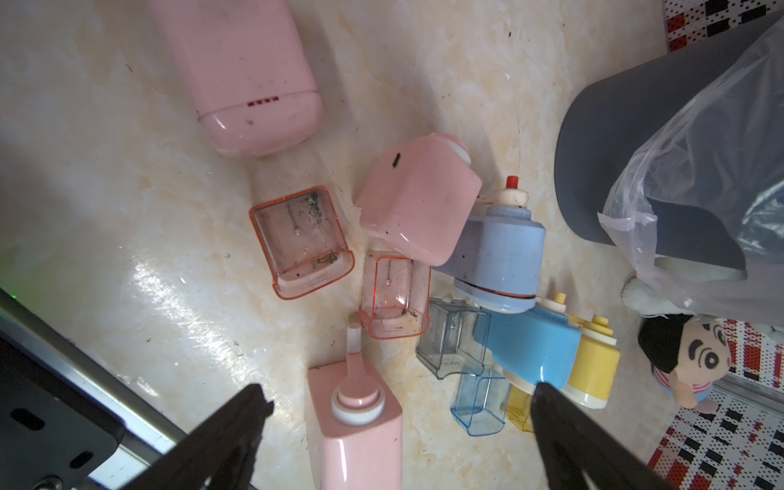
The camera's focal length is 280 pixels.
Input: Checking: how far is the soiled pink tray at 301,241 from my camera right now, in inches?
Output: 8.3 in.
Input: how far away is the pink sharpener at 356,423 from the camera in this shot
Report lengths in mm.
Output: 170 mm.
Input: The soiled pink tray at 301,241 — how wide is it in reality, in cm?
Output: 5.9 cm.
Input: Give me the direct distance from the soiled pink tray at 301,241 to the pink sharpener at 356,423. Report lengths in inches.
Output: 4.8 in.
